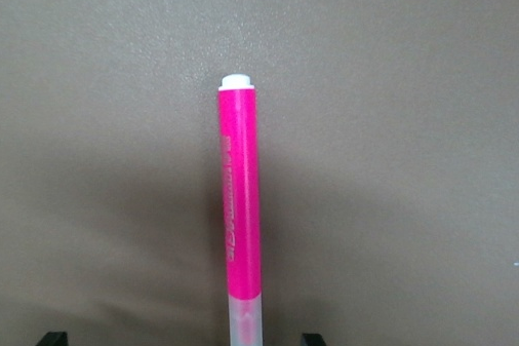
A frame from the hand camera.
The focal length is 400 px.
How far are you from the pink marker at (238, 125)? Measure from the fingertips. It measures 91 mm.
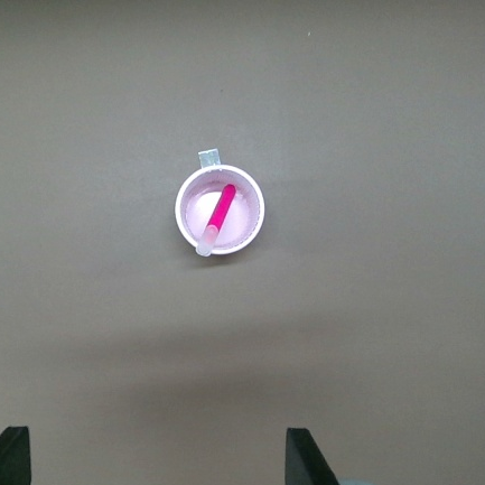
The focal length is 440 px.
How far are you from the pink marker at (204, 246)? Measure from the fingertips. It measures 309 mm.
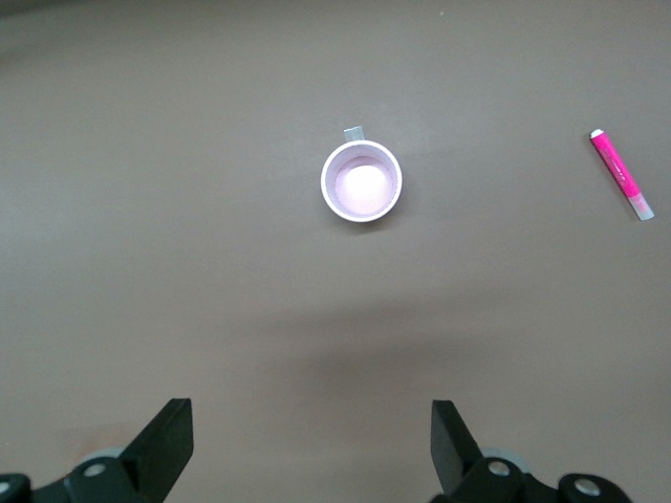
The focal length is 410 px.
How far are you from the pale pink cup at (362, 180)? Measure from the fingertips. It measures 399 mm.
